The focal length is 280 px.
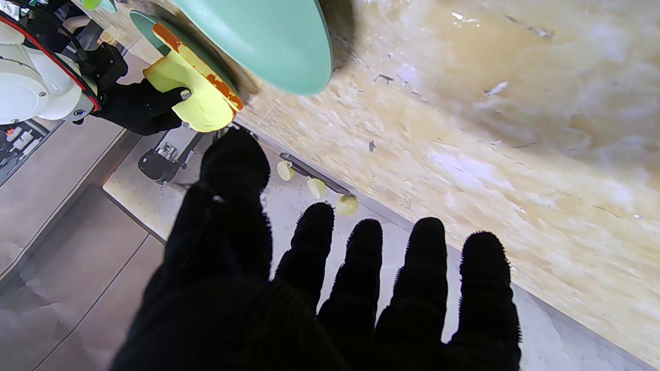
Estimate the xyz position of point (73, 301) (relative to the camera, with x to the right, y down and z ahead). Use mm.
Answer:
(-565, 248, 619)

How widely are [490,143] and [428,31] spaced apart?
0.086m

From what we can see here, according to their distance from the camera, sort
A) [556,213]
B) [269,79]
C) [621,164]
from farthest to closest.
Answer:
[269,79] → [556,213] → [621,164]

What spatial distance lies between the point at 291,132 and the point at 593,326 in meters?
0.503

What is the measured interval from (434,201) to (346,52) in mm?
213

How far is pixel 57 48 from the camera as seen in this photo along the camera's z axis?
0.328 metres

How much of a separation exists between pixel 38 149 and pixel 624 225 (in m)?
1.072

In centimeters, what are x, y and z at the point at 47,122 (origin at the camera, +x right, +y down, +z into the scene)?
(-73.3, -17.6, 72.5)

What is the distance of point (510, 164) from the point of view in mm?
188

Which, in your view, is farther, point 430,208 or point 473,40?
point 430,208

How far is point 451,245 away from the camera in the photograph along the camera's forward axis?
452 mm

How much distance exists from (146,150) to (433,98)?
0.746 metres

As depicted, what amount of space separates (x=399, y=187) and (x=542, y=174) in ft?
0.639

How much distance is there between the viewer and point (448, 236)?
0.420 meters

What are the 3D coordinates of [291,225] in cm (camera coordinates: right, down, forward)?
(-7.6, 7.6, 59.8)

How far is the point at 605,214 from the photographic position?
172mm

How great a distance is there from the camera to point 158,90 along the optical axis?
43.5 centimetres

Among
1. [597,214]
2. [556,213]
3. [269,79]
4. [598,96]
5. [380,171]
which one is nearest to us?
[598,96]

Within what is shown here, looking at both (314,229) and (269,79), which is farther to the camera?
(269,79)

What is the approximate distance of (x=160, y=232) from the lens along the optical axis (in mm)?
651

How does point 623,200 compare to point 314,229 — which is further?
point 623,200

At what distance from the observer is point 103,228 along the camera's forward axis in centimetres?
66.0

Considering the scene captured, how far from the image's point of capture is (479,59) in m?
0.134
